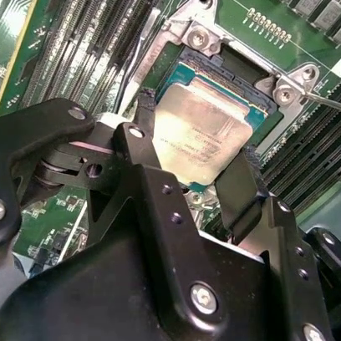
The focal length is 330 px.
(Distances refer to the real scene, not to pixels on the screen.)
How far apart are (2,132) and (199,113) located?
8.1 centimetres

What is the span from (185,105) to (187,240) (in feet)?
0.26

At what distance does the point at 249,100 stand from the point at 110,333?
12.0 cm

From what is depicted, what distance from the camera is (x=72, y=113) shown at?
4.09 inches

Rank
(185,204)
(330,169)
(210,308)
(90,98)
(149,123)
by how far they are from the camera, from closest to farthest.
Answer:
(210,308)
(185,204)
(149,123)
(90,98)
(330,169)

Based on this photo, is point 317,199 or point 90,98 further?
point 317,199

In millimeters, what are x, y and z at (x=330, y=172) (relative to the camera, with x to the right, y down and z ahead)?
(84, 1, 175)

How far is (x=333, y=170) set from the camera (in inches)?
6.85

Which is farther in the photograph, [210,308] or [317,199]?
[317,199]

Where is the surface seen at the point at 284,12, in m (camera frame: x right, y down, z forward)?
(0.046, -0.063, 0.131)

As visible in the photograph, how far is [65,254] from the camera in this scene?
21.7 centimetres

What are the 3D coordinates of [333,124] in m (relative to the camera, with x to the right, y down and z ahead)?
(0.078, -0.022, 0.159)

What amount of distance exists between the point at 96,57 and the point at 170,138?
0.155 ft

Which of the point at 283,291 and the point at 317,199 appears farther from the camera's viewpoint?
the point at 317,199

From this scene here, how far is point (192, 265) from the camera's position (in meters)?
0.07

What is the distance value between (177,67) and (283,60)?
0.152 ft

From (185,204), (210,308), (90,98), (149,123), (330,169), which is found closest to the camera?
(210,308)

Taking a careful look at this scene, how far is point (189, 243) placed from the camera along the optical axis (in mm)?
73

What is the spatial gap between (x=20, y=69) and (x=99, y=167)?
0.171ft

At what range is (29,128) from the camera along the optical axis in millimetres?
88

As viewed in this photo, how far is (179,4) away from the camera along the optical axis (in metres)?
0.13

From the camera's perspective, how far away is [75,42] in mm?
137

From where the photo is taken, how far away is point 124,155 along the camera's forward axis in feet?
0.33
